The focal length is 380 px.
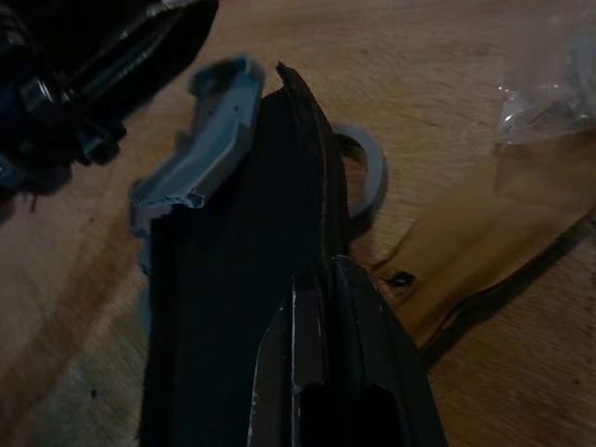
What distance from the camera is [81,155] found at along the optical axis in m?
0.173

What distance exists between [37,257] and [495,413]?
42.6 centimetres

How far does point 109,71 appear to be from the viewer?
168 millimetres

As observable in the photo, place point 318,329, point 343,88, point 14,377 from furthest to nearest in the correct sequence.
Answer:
point 14,377 > point 343,88 > point 318,329

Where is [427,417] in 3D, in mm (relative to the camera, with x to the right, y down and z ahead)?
(22, 33, 61)

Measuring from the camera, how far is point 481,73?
0.190 m

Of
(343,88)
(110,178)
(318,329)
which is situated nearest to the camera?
(318,329)

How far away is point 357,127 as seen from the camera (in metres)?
0.216

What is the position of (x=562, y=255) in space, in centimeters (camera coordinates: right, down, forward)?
(9.7, 1.5, 13.5)

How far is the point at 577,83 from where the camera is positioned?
0.528ft

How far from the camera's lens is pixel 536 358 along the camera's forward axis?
127mm

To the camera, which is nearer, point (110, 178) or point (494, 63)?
point (494, 63)

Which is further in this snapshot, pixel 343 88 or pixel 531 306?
pixel 343 88

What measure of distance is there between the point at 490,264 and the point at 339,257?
0.076 m

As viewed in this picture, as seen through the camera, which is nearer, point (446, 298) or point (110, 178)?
point (446, 298)

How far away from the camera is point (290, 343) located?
0.240 ft

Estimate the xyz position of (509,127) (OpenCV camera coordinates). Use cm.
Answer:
(9.7, -4.0, 17.0)

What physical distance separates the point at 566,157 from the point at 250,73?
5.44 inches

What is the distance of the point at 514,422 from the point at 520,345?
2.5 cm

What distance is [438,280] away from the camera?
14.7 centimetres

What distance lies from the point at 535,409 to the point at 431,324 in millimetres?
40

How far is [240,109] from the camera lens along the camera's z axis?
0.170 m

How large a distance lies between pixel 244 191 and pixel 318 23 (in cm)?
19.4
